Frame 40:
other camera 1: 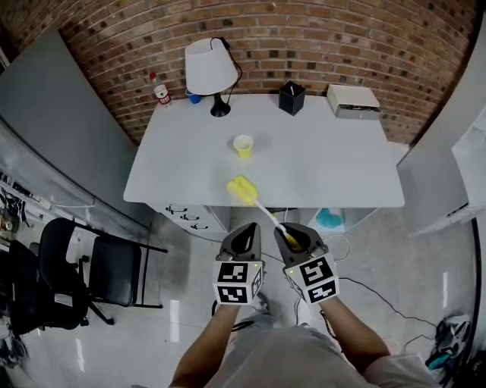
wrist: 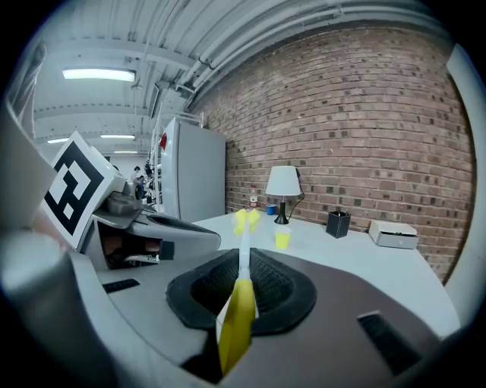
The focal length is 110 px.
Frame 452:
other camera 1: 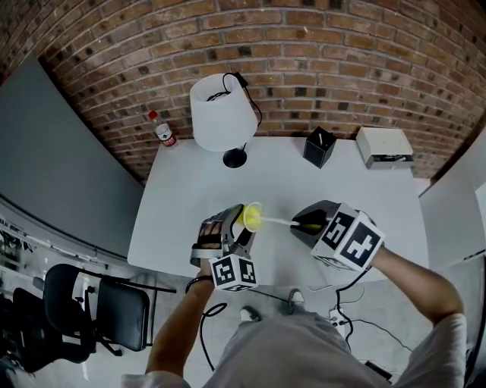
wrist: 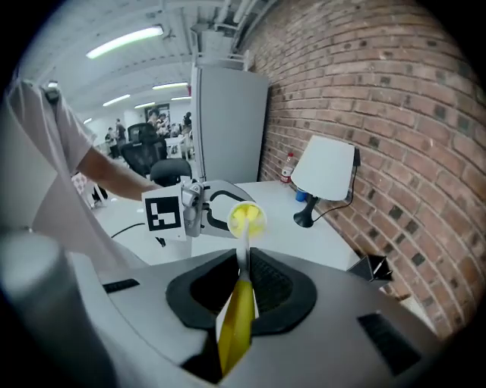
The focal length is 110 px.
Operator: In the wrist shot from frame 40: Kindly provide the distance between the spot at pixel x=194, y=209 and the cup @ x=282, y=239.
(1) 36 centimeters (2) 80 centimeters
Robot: 2
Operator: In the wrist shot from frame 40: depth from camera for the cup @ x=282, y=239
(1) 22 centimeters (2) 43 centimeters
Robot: 2
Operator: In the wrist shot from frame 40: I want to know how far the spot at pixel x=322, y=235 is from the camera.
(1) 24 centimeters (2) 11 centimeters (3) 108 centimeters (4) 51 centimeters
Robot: 4
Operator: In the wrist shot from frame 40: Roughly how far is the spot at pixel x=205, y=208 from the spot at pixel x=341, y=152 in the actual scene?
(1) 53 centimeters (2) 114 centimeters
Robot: 2
